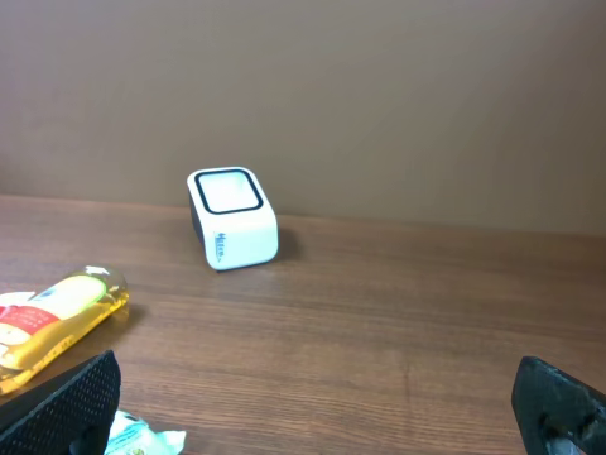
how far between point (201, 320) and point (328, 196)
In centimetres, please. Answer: 29.0
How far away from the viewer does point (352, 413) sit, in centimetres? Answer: 30.8
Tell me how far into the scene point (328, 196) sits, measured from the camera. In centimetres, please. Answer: 61.7
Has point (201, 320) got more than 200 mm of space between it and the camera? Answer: Yes.
